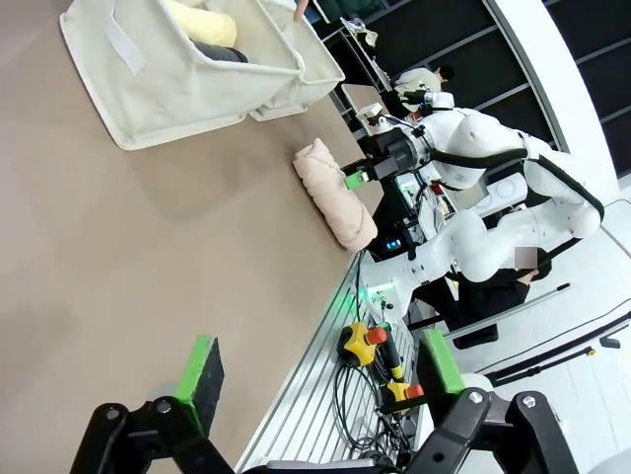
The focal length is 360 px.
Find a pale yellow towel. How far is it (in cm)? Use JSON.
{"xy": [202, 20], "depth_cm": 43.3}
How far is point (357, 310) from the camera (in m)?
0.929
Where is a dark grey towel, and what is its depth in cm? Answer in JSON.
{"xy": [224, 51], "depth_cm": 44.0}
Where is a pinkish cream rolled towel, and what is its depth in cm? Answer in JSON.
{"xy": [335, 193], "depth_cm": 62.6}
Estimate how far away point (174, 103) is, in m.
0.307
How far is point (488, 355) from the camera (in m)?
2.644
